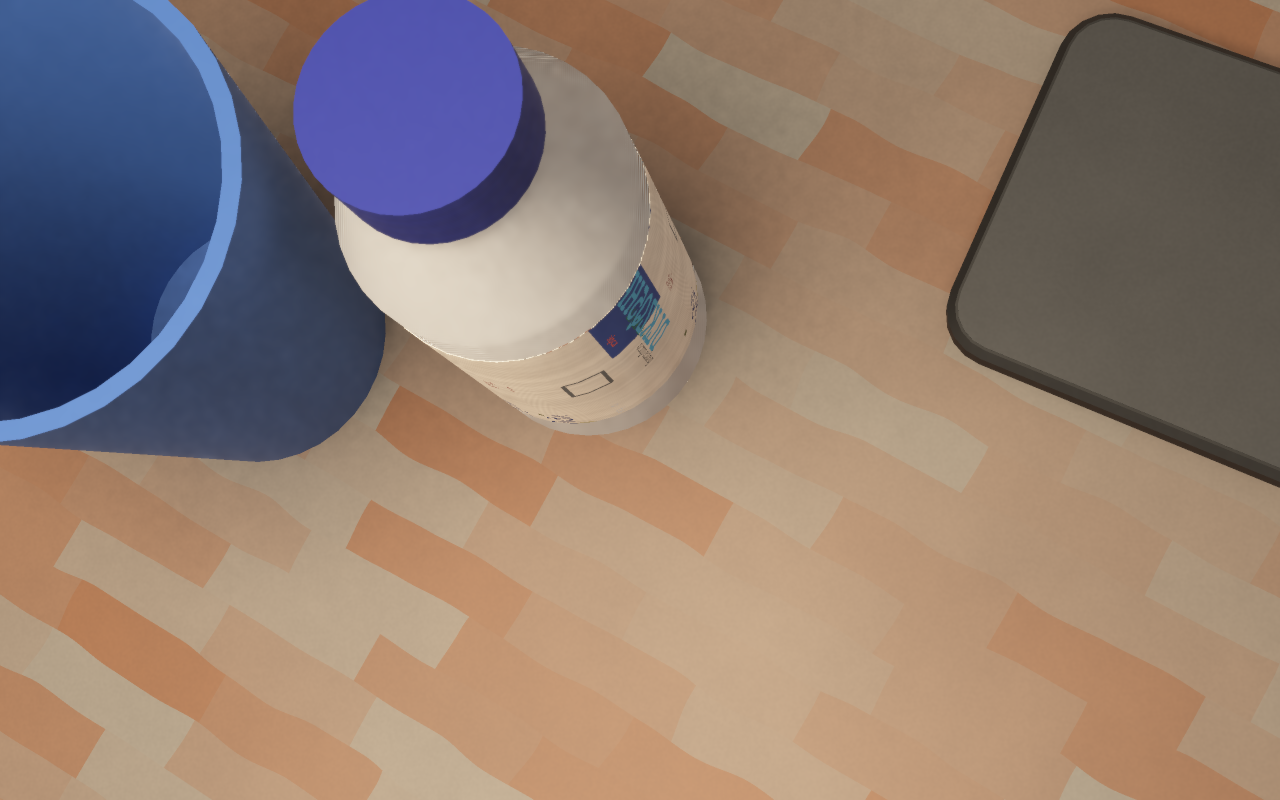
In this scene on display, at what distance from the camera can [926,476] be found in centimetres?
29.8

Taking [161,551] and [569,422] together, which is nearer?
[569,422]

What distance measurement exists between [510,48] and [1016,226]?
0.439 feet

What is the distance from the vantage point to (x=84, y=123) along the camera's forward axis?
10.91 inches

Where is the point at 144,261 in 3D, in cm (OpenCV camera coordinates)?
(-10.1, -2.8, 31.7)

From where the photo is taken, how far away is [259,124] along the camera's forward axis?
0.244m

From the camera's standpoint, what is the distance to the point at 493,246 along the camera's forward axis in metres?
0.210

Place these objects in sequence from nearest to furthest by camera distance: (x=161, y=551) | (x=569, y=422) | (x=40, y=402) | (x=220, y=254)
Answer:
(x=220, y=254) < (x=40, y=402) < (x=569, y=422) < (x=161, y=551)

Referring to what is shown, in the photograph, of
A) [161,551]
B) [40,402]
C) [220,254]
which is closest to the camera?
[220,254]

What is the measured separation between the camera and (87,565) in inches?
12.68

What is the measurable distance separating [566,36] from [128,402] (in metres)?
0.139

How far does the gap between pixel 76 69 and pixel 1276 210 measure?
0.216m

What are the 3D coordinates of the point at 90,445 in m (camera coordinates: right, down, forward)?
(-0.086, 0.007, 0.243)

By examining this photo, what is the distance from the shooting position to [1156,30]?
29.8 centimetres

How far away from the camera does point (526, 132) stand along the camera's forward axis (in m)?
0.196

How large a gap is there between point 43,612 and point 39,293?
0.072m

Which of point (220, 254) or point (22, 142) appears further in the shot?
point (22, 142)

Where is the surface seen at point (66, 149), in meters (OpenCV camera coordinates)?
(-0.104, -0.045, 0.281)

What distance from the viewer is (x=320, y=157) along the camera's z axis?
0.196 metres

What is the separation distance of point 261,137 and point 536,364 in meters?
0.055

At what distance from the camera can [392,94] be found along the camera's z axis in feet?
0.643

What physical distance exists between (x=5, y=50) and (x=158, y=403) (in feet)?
0.224
